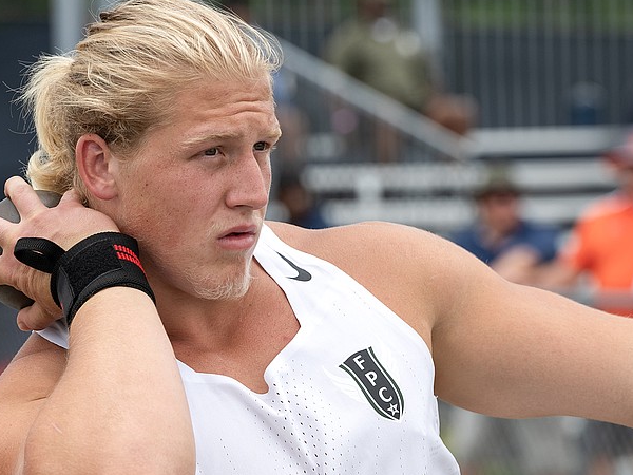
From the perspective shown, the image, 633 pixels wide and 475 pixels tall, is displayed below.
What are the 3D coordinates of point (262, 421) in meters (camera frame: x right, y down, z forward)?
(-0.08, 0.28, 4.38)

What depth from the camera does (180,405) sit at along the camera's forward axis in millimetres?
4044

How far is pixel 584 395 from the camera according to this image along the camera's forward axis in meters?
4.80

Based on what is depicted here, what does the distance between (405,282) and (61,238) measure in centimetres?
67

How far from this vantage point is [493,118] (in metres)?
26.5

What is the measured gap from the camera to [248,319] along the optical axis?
4.68 meters

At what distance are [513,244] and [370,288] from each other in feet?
37.5

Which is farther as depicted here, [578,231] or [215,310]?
[578,231]

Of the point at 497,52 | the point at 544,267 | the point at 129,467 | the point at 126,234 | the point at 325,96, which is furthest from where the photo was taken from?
the point at 497,52

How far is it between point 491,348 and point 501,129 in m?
21.8

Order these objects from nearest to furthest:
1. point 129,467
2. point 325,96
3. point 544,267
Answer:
point 129,467, point 544,267, point 325,96

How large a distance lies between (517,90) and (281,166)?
736 cm

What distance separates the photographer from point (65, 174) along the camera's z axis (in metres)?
4.81

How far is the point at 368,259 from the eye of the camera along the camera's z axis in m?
4.84

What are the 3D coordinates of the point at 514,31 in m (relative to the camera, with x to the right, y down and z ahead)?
(1.83, -1.91, 26.45)

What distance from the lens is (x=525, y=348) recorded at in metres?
4.79

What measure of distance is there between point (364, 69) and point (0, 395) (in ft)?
61.1

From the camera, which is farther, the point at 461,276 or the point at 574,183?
the point at 574,183

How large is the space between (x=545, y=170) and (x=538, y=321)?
2067 cm

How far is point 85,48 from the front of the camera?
4.55 m

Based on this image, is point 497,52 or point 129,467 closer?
point 129,467

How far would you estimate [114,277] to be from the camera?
4247 millimetres

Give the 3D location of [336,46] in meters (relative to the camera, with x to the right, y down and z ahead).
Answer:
(0.16, -1.56, 23.41)
